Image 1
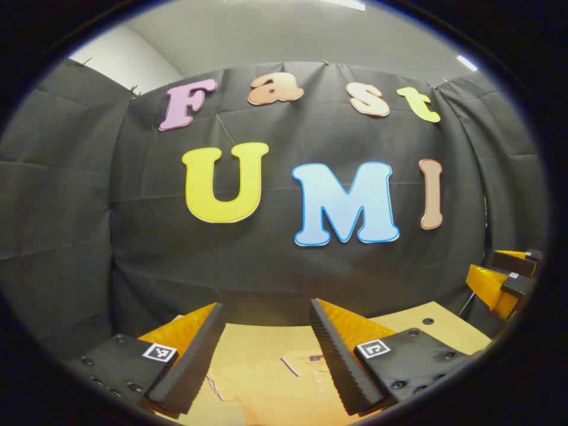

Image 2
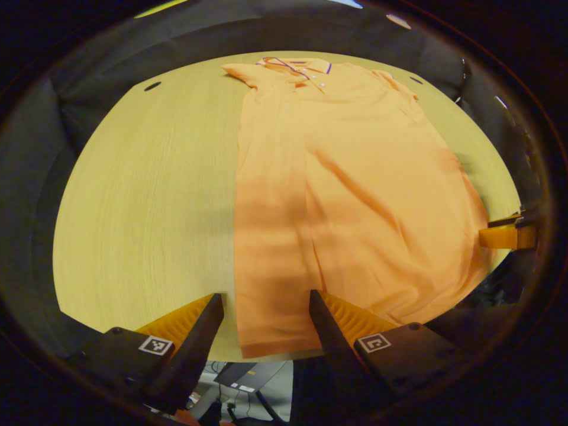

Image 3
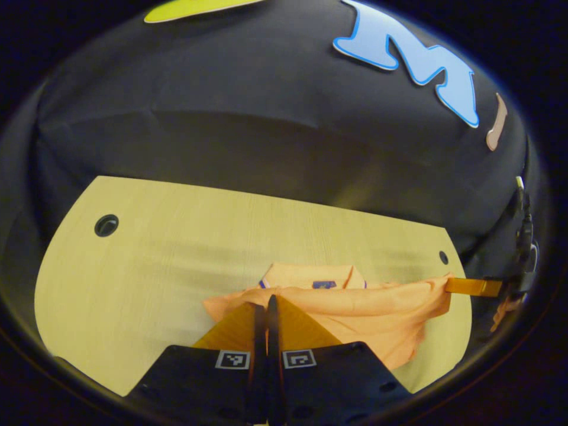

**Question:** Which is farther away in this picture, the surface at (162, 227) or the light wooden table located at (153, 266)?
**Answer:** surface at (162, 227)

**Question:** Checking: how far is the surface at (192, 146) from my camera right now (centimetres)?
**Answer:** 32.5

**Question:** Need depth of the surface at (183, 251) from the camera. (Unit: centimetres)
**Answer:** 29.9

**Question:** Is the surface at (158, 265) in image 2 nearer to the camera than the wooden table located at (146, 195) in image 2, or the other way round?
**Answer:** surface at (158, 265) in image 2

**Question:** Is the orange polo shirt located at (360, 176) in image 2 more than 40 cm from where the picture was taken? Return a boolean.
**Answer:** false

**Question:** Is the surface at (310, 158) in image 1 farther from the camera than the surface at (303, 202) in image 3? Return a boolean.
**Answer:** false

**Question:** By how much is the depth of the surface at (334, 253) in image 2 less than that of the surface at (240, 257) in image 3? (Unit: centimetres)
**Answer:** 16.6

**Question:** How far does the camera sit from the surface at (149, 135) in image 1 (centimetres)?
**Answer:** 41.0

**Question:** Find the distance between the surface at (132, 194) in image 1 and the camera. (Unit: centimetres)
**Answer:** 40.2

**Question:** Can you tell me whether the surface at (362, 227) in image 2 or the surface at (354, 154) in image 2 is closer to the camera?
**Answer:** surface at (362, 227) in image 2

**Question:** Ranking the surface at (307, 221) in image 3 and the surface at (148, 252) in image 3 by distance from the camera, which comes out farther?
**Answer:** surface at (307, 221) in image 3

